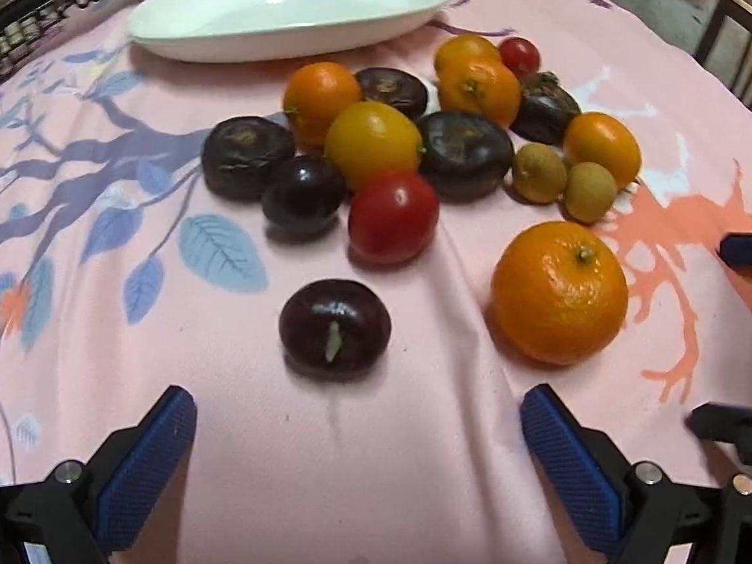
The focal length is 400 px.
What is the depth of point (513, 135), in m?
0.18
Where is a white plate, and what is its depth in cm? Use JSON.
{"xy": [292, 4], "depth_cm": 28.5}
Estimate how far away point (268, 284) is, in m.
0.14
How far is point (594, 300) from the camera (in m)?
0.10
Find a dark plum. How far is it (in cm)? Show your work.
Position in the image: (303, 195)
Edges: (284, 234), (323, 157)
Size in the image = sqrt((323 - 284)^2 + (234 - 157)^2) = 86 px
Real size ≈ 3.0 cm
Depth = focal length * real size / size in the image = 400 * 3.0 / 86 = 14.0 cm
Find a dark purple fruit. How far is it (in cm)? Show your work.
Position in the image: (336, 327)
Edges: (279, 329), (390, 329)
Size in the image = 390 - 279 = 111 px
Real size ≈ 3.0 cm
Depth = focal length * real size / size in the image = 400 * 3.0 / 111 = 10.8 cm
